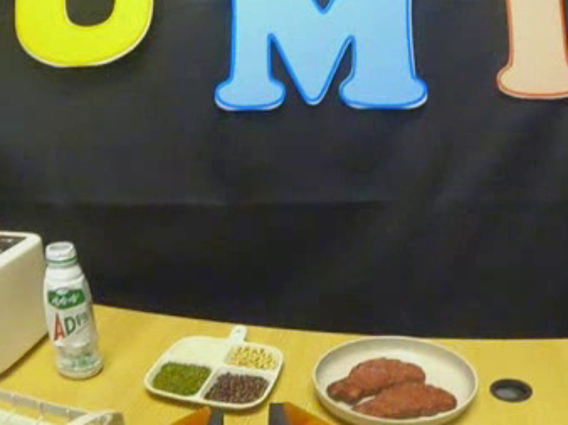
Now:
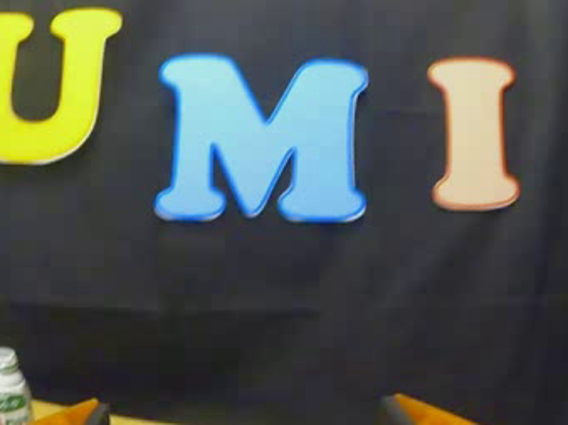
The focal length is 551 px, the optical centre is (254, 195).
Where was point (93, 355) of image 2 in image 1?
[159, 253]
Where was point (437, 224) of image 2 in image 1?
[502, 112]
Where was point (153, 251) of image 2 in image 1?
[215, 144]
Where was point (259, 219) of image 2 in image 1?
[321, 107]
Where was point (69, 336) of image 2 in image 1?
[135, 236]
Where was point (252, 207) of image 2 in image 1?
[313, 95]
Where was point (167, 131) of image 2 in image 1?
[223, 24]
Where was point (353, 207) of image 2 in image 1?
[416, 94]
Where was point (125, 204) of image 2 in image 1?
[184, 98]
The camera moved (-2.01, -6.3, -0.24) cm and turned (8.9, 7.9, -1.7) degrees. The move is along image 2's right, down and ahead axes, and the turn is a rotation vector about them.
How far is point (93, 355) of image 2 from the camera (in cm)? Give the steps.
Same point in image 1: (159, 253)
Lens distortion: too large to triangulate
Depth by eye ~ 90.1 cm
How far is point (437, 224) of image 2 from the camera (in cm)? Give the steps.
Same point in image 1: (502, 112)
Lens distortion: too large to triangulate
Depth by eye ~ 91.6 cm
